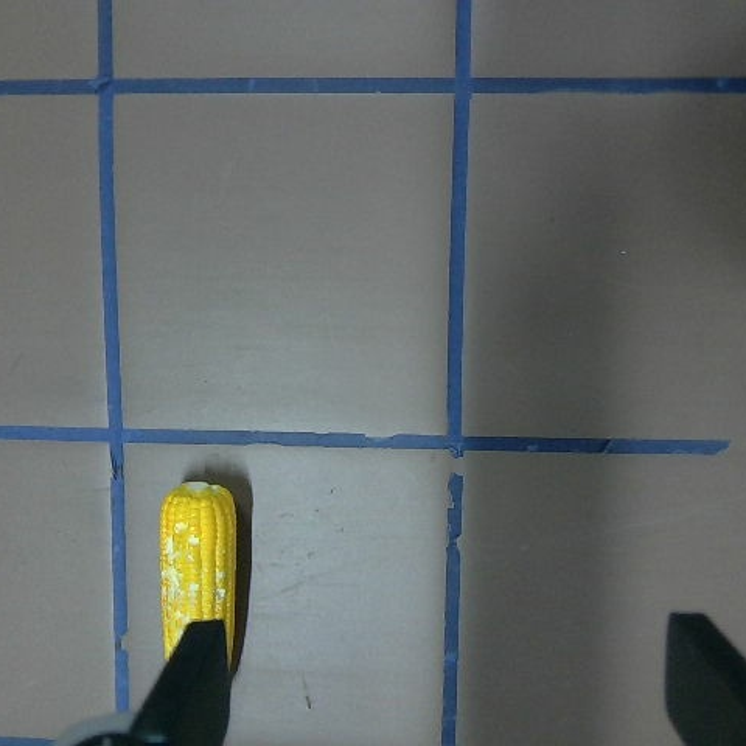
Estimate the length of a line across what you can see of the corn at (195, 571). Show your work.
Actual span ≈ 4.8 cm
Opposite edges: (160, 571), (235, 571)
Apparent span = 235 - 160 = 75 px
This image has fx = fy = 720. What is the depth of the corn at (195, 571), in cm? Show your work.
Depth = focal length × actual span / apparent span = 720 × 4.8 / 75 = 46.1 cm
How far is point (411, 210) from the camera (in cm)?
48.3
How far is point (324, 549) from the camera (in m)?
0.512
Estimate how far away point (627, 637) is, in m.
0.508
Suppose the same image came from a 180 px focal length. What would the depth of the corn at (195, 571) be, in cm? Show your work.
Depth = focal length × actual span / apparent span = 180 × 4.8 / 75 = 11.5 cm
